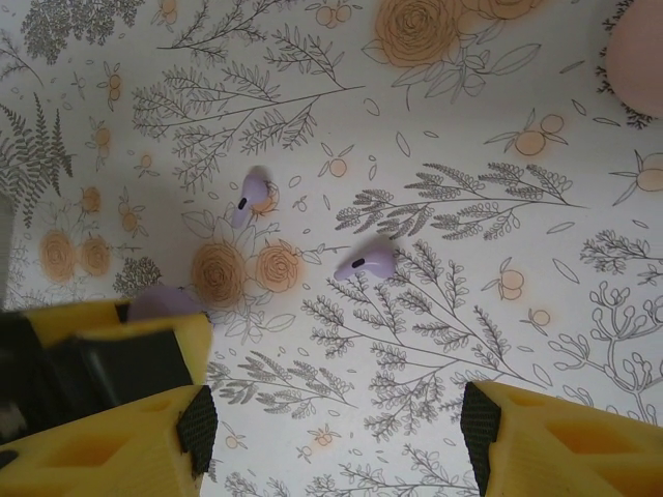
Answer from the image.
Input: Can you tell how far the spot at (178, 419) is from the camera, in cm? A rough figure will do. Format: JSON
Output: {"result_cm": 7}
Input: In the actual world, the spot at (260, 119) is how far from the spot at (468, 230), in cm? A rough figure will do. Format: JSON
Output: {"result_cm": 13}
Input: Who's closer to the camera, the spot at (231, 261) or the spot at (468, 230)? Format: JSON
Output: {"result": "spot at (468, 230)"}
